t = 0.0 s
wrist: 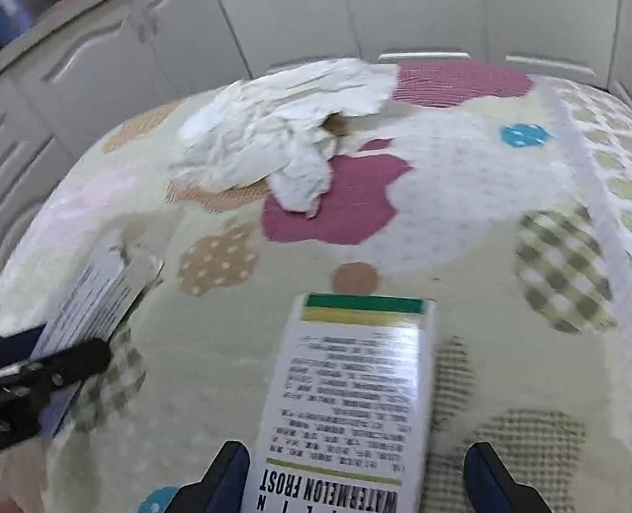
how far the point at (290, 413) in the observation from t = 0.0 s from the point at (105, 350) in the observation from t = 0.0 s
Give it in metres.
0.114
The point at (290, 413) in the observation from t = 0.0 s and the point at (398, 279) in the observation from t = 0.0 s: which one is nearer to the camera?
point at (290, 413) in the observation from t = 0.0 s
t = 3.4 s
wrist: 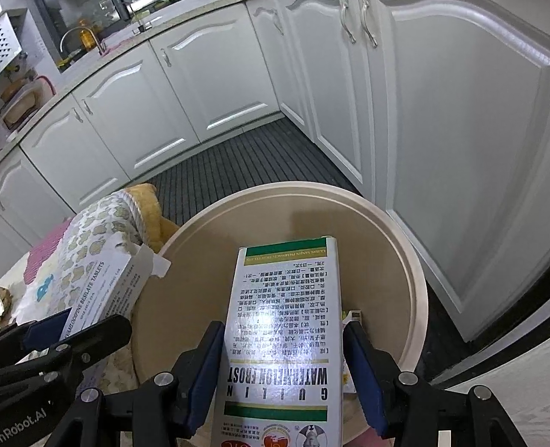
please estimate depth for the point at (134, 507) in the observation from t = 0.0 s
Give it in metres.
0.123
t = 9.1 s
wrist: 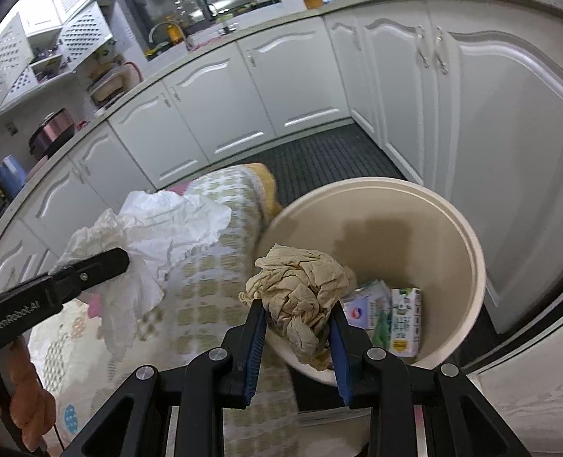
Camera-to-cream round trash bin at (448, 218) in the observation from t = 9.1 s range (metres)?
0.255
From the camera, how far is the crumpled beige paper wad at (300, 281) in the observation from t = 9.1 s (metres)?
0.111
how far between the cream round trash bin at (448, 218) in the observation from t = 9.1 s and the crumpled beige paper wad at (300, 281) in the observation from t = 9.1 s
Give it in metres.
0.249
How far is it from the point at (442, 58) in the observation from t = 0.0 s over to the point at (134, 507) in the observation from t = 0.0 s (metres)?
1.533
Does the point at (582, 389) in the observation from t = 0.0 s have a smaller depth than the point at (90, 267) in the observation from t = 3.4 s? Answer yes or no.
yes
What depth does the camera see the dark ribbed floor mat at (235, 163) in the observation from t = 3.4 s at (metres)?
1.233
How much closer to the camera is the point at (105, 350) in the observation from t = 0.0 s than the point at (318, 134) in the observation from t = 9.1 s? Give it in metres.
1.262
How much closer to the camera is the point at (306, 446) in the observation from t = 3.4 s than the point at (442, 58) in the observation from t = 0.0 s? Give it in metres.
1.193
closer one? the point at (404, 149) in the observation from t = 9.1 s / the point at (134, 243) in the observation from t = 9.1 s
point at (134, 243) in the observation from t = 9.1 s
